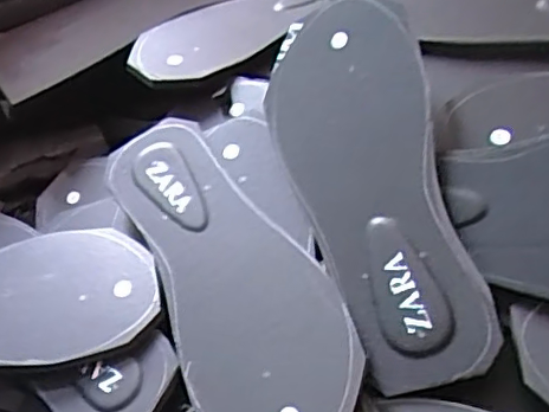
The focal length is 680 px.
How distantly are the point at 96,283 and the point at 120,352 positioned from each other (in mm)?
51

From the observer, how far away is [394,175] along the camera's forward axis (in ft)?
1.355

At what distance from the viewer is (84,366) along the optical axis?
41.2cm

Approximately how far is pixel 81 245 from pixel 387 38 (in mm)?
246

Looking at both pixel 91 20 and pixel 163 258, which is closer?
pixel 163 258

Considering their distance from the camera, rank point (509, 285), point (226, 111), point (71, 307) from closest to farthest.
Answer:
point (509, 285), point (71, 307), point (226, 111)

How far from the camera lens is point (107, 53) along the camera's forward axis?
54.7cm

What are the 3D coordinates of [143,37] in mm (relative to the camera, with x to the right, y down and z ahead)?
(-109, -141, 551)

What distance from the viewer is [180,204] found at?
45.5cm

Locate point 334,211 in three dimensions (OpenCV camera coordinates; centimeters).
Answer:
(3.7, 0.3, 42.8)

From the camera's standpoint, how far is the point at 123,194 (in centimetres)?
47.2

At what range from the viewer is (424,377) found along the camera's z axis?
0.380 metres

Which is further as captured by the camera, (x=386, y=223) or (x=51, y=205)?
(x=51, y=205)

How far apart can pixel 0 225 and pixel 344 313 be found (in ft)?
0.899

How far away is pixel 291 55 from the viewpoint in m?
0.463

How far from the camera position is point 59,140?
564mm

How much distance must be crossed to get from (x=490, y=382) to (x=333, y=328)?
0.278ft

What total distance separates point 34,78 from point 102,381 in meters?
0.261

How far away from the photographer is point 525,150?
0.401 metres

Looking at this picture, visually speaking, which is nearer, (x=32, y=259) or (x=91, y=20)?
(x=32, y=259)

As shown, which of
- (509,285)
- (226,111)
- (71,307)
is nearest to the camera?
(509,285)

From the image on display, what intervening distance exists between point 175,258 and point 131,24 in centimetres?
23.6

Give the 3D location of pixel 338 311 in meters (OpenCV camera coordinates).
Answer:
(0.036, 0.060, 0.395)
